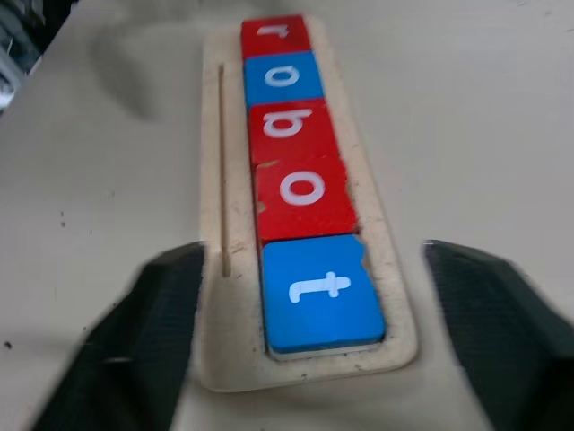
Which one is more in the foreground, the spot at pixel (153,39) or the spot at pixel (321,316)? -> The spot at pixel (321,316)
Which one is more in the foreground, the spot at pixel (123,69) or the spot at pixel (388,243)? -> The spot at pixel (388,243)
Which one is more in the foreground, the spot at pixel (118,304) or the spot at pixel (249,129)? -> The spot at pixel (118,304)
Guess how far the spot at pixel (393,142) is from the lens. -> Approximately 13.7cm
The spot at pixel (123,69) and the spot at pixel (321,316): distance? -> Approximately 15.5cm
